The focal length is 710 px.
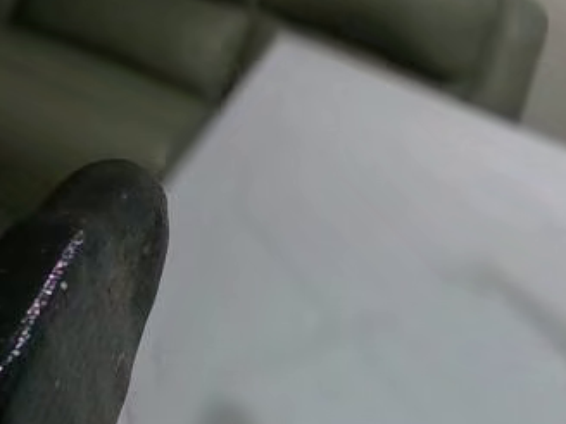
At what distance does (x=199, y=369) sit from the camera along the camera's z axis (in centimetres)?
24.2

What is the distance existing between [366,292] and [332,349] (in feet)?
0.202

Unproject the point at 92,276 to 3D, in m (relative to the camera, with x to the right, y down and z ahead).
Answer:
(-0.020, 0.007, 0.075)

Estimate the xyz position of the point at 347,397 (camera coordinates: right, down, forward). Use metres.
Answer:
(0.024, 0.066, 0.259)

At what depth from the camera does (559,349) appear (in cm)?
35.8

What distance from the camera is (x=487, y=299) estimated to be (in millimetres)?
381

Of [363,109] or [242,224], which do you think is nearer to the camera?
[242,224]

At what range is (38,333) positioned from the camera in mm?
65

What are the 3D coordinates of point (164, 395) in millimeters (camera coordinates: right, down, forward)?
(-36, 56, 226)

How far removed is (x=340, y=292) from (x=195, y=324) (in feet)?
0.287

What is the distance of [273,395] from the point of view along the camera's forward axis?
0.246 metres

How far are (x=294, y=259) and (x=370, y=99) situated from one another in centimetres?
41.1

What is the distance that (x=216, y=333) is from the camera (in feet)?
0.868

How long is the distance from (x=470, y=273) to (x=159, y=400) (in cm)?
23.4

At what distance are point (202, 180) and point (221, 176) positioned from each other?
18 mm

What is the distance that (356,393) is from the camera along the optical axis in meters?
0.262

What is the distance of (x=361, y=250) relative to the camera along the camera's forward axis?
0.380 metres

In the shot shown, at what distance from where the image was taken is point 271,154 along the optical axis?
1.525ft

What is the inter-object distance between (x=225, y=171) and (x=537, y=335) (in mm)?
193
